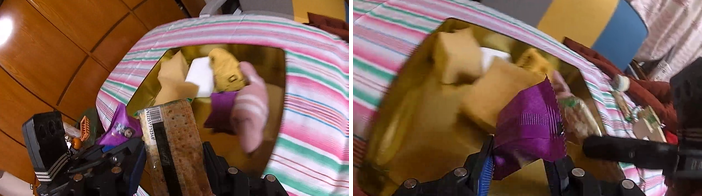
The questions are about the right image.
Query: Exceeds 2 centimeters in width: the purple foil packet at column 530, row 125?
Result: Yep.
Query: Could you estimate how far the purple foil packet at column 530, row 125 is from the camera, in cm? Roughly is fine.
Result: 9 centimeters.
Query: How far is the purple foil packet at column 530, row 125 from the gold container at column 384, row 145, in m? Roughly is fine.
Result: 0.14 meters.
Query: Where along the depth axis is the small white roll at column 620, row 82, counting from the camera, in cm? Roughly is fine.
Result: 50 centimeters.
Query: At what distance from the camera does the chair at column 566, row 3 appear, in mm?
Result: 879 millimeters.
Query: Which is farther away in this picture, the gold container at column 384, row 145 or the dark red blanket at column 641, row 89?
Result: The dark red blanket.
